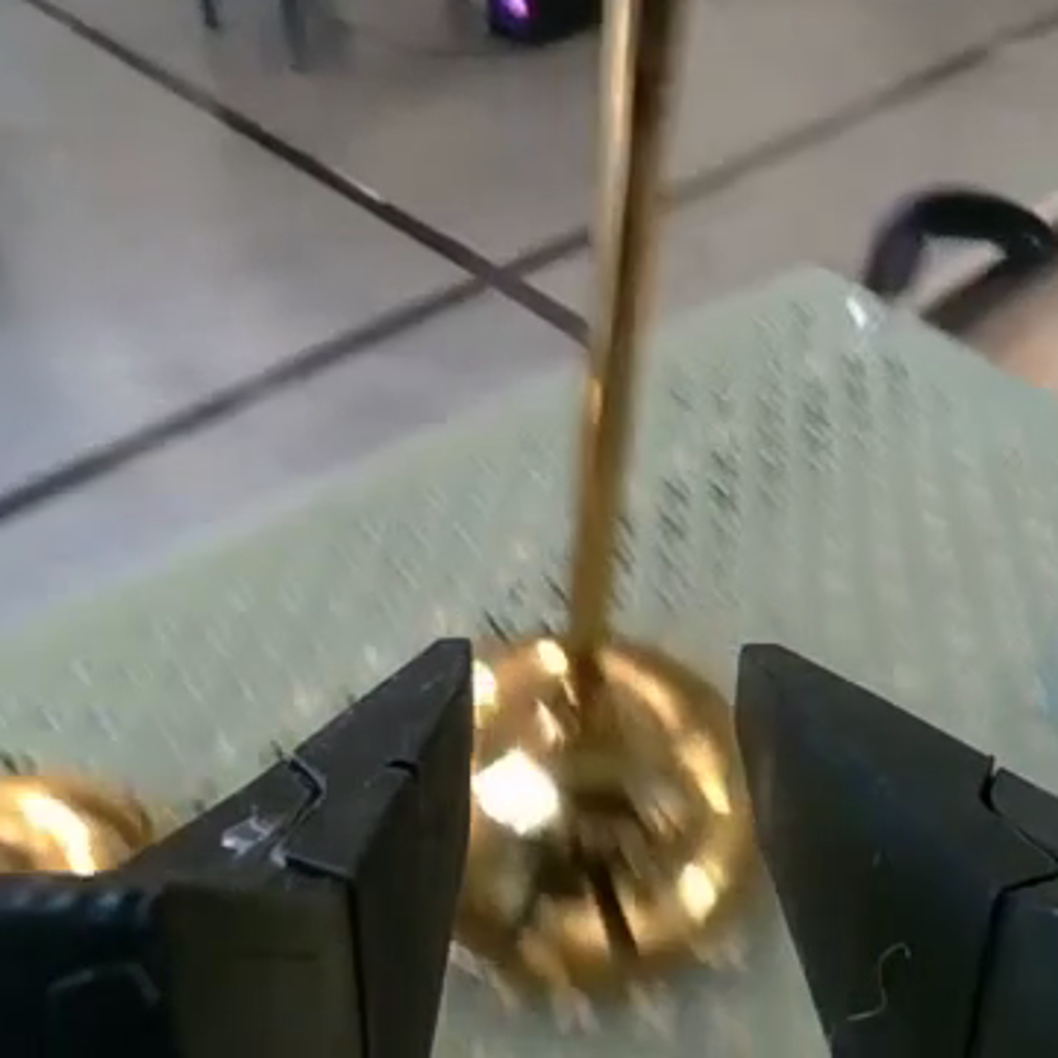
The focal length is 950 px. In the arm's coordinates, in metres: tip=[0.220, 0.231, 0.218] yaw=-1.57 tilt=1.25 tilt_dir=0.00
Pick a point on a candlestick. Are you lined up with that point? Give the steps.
Candlestick: at (589, 662)
Where the gripper would land if lowered straight down: (593, 928)
Error right in the picture: about 0.000 m
Error up in the picture: about 0.036 m
Picture right, in the arm's axes = (cos(yaw), sin(yaw)) = (cos(-1.57), sin(-1.57)) = (0.001, -1.000)
Picture up, in the arm's axes = (-sin(yaw), cos(yaw)) = (1.000, 0.001)
Move = error right * picture right + error up * picture up = 0.000 * (0.001, -1.000) + 0.036 * (1.000, 0.001) = (0.036, 0.000) m
Target = tip + move = (0.220, 0.231) + (0.036, 0.000) = (0.256, 0.231) m
Length of the move = sqrt(0.036^2 + 0.000^2) = 0.036 m
Lined up (within 0.02 m)? 0.036 >= 0.02, so no
